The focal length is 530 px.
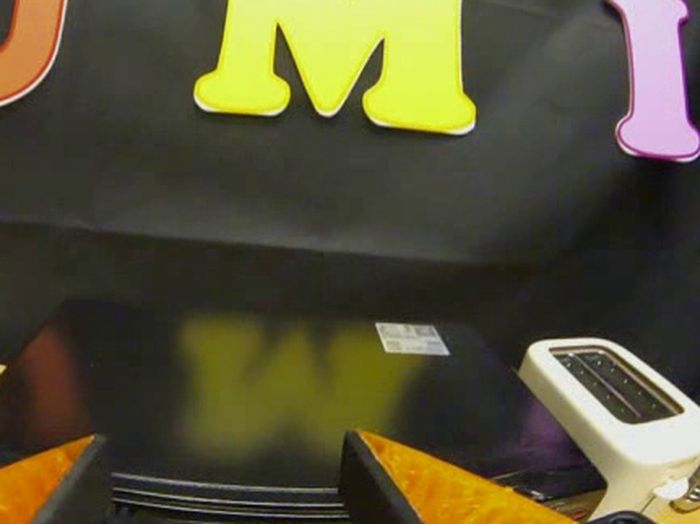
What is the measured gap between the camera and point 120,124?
51.7 cm

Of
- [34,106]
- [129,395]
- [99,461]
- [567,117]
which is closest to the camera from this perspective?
[99,461]

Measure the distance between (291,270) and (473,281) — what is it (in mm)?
226

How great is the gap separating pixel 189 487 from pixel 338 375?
0.390 ft

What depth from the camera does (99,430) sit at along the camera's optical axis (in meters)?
0.194

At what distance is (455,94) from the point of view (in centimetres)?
58.5

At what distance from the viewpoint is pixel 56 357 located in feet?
0.792

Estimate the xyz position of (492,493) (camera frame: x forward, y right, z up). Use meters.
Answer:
(0.113, 0.038, -0.064)

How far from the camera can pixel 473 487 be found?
11.6cm

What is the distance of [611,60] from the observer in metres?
0.595

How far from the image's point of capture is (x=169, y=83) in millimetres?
518

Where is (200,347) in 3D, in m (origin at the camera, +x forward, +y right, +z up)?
(0.284, -0.083, -0.057)

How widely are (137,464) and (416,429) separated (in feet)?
0.421

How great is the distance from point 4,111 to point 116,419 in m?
0.487

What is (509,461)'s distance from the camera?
0.219m

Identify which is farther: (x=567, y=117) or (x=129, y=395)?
(x=567, y=117)

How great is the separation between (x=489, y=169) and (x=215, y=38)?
365mm

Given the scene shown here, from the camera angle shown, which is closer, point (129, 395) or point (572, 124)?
point (129, 395)

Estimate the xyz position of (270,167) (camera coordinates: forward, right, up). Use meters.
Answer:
(0.564, -0.087, 0.119)

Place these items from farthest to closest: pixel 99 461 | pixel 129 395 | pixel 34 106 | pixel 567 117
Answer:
pixel 567 117, pixel 34 106, pixel 129 395, pixel 99 461

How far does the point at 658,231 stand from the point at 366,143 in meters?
0.465

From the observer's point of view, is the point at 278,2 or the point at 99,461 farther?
the point at 278,2

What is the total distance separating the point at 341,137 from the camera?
570mm
